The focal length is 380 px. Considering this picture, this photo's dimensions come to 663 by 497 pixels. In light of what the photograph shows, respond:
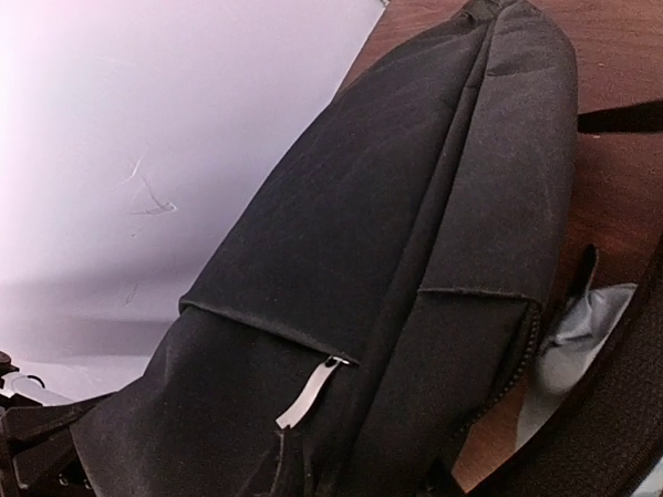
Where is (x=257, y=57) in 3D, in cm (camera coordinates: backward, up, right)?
(-52.4, 29.6, -11.7)

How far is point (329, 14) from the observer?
21.99 inches

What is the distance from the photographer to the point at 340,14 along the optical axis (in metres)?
0.569

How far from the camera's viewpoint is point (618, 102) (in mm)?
247

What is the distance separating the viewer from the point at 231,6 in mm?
469

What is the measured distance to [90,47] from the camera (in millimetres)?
381

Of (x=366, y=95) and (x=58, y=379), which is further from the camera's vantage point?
(x=58, y=379)

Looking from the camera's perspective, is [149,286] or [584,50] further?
[149,286]

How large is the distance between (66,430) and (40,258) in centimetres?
41.2

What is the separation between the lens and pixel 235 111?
0.539 m

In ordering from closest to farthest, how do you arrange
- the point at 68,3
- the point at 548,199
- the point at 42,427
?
1. the point at 548,199
2. the point at 42,427
3. the point at 68,3

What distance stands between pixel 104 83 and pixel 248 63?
219 millimetres

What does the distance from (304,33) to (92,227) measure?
0.451 m

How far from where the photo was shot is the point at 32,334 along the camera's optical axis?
0.458 meters

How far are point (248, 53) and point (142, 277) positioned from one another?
0.385m

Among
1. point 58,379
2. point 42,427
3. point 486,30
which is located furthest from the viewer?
point 58,379

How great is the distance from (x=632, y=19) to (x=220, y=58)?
21.04 inches

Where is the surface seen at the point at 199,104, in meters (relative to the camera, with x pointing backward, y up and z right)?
(-0.504, 0.211, -0.195)

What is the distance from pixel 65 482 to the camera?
14.6 centimetres

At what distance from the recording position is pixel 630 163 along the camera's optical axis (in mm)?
232

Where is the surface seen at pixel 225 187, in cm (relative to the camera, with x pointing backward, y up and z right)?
(-57.5, 9.6, -16.9)

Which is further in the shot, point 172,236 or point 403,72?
point 172,236

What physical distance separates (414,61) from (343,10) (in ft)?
1.423
